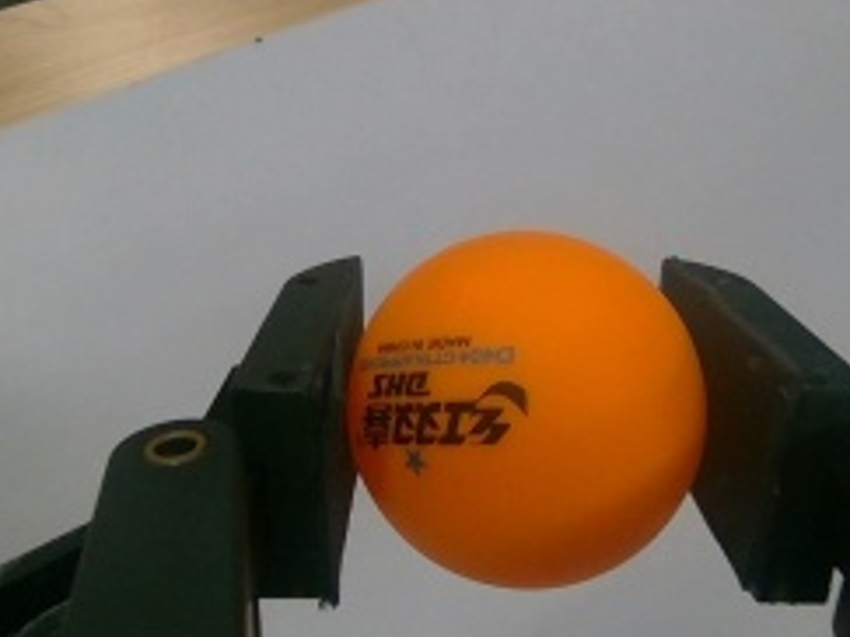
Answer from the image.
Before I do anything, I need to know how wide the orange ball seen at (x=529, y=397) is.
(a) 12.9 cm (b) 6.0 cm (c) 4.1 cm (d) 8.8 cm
c
